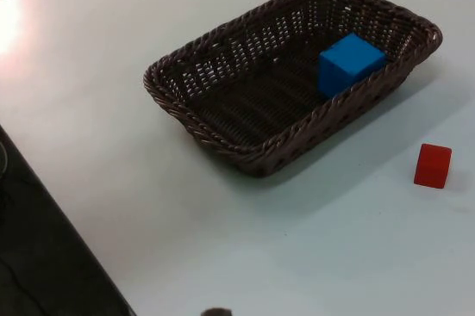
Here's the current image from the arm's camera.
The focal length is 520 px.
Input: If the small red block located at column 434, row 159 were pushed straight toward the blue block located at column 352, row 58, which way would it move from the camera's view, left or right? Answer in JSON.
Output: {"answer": "left"}
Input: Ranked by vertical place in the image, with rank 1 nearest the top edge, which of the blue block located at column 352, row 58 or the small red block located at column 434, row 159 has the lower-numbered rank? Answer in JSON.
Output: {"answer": "the blue block"}
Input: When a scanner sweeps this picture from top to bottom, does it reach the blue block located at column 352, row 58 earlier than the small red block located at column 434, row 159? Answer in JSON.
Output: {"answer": "yes"}
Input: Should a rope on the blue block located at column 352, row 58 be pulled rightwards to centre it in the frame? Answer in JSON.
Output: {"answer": "no"}
